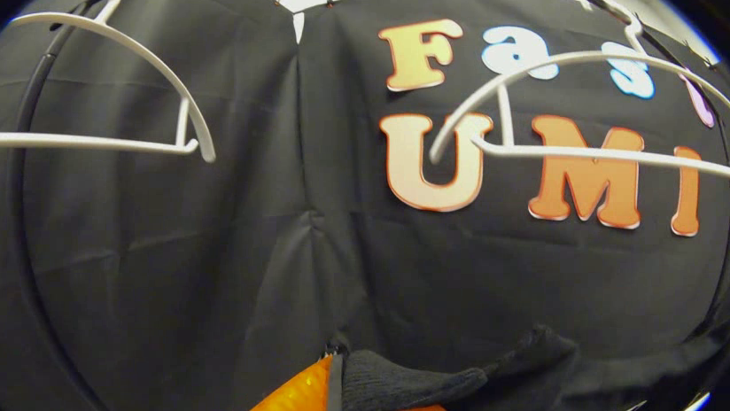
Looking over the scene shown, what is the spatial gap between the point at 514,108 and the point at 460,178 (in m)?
0.294

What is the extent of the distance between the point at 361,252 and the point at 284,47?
97.0 centimetres

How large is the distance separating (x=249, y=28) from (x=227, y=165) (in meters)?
0.598

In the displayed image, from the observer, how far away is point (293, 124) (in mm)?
1006

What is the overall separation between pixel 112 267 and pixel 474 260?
0.921 m

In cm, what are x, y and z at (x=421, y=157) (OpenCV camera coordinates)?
(17.2, -16.8, 84.2)

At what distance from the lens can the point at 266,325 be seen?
80.7 cm

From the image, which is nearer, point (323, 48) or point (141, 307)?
point (141, 307)

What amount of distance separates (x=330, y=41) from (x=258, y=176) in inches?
27.69

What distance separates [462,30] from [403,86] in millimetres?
331

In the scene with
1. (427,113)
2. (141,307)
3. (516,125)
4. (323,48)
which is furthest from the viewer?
(323,48)

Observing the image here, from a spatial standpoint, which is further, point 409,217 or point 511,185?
point 409,217

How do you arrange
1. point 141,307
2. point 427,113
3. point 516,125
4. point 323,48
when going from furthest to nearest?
point 323,48 > point 427,113 > point 516,125 > point 141,307

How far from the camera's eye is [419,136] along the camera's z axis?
33.05 inches

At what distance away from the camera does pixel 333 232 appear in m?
1.006

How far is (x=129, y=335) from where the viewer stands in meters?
0.403

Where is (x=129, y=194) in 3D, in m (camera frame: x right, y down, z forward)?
(-0.496, -0.040, 0.450)

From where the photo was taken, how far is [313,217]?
3.342 ft

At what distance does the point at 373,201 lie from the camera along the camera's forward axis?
92.7 centimetres

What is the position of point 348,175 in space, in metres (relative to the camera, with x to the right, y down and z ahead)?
(-0.057, -0.119, 0.990)

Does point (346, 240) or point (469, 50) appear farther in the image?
point (346, 240)

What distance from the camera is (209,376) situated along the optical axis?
1.901ft

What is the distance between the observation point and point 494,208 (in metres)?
0.741
